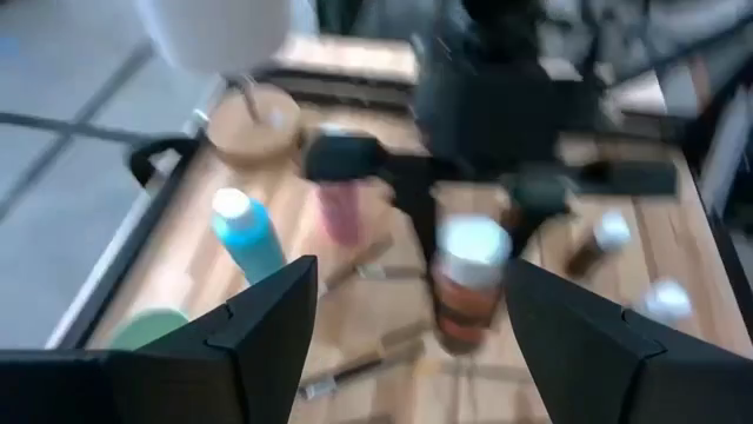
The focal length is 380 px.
- depth to the green cup located at column 153, row 323: 0.339 m
- the white cap located at column 474, row 242 physical width: 0.031 m
